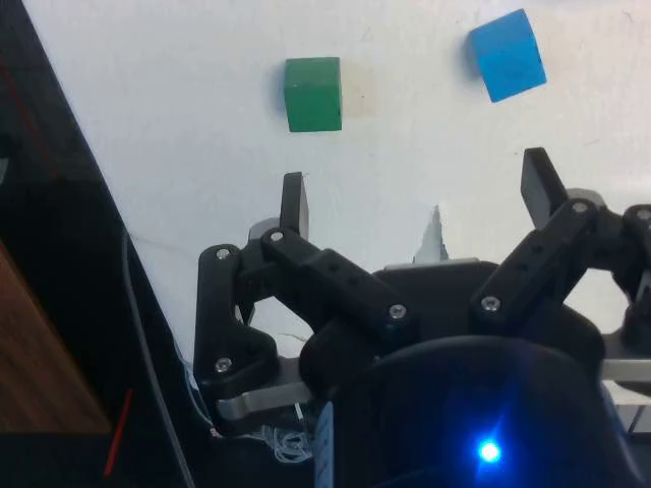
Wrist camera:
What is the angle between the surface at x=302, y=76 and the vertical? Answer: 0°
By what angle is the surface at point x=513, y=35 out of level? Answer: 88°
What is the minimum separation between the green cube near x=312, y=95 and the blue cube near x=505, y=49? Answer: 115 mm
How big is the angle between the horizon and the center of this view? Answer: 45°
